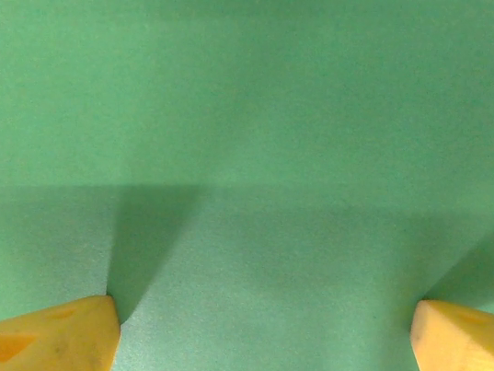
tool tip to the green sheet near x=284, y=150	5 centimeters
